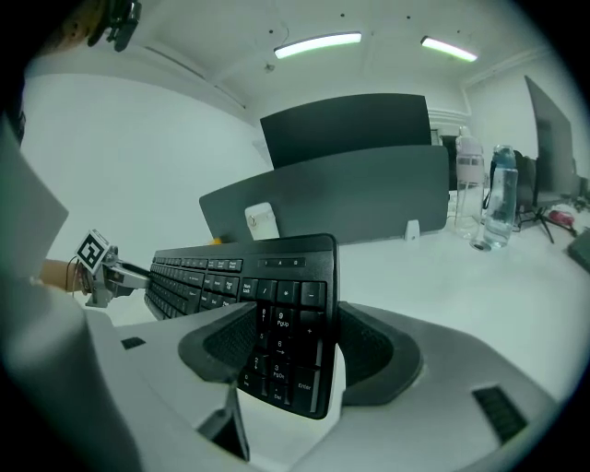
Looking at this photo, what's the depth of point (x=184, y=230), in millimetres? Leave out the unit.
1165

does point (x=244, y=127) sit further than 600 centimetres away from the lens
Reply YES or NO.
NO.

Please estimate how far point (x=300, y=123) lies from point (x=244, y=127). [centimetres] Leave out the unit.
287.7

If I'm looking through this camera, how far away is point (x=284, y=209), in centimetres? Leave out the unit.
41.8

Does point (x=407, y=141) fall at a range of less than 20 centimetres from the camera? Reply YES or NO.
NO.

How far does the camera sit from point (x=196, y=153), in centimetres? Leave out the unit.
130.8

